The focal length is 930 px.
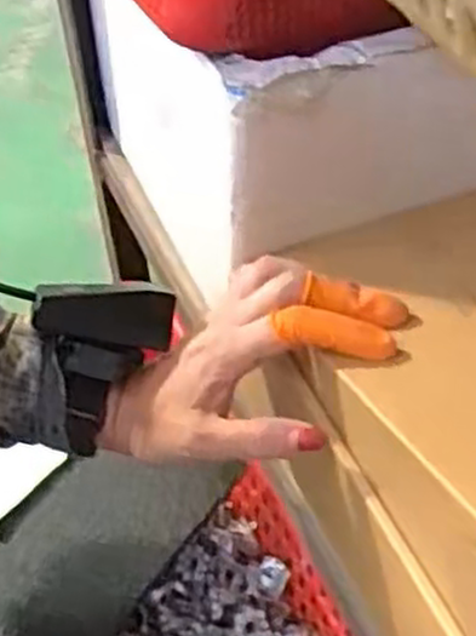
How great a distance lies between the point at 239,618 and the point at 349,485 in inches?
7.40

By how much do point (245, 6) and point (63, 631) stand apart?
35.4 cm

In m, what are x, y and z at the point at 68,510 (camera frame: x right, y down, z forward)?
(-0.103, 0.116, 0.574)

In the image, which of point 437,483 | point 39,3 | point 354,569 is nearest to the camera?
point 437,483

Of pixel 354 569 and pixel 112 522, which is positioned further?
pixel 112 522

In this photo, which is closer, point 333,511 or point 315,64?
point 315,64

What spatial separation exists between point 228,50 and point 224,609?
349 millimetres

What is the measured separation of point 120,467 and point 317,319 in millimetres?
208

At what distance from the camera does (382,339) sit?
0.436 meters

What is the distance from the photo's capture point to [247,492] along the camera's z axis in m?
0.656

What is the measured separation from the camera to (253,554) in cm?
64.6

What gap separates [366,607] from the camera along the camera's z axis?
0.485 meters

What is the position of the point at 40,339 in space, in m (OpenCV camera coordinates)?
(-0.099, 0.011, 0.467)

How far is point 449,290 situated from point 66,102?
763 mm

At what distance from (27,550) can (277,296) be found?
0.744ft

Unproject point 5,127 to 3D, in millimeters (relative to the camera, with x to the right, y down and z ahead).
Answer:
(-288, -235, 1130)

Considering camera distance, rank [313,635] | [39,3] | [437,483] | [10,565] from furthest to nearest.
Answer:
1. [39,3]
2. [313,635]
3. [10,565]
4. [437,483]

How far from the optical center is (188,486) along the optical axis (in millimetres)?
585

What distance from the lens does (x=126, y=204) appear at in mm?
735

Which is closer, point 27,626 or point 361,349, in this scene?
point 361,349

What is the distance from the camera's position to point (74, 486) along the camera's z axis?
0.584 meters

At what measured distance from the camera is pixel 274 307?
45.2 centimetres

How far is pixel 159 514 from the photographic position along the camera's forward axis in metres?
0.573
